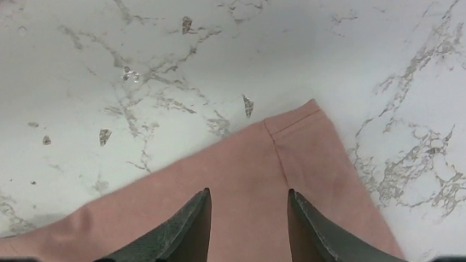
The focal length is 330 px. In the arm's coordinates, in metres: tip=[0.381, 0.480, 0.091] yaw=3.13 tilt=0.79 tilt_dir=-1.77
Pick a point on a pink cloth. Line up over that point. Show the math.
Pink cloth: pixel (293, 149)
Going straight down, the gripper lands at: (228, 176)
Offset right in the picture ≈ 0.042 m
Offset up in the picture ≈ 0.016 m
Picture right, in the arm's axes = (cos(yaw), sin(yaw)) = (cos(3.13), sin(3.13)) = (-1.000, 0.012)
Picture up, in the arm's axes = (-sin(yaw), cos(yaw)) = (-0.012, -1.000)
Move = offset right × picture right + offset up × picture up = 0.042 × (-1.000, 0.012) + 0.016 × (-0.012, -1.000) = (-0.042, -0.015) m
New position = tip + move = (0.381, 0.480) + (-0.042, -0.015) = (0.339, 0.465) m
Distance to move = √((-0.042)² + (-0.015)²) = 0.045 m
Lined up to begin with (within 0.02 m)? 0.045 ≥ 0.02, so no
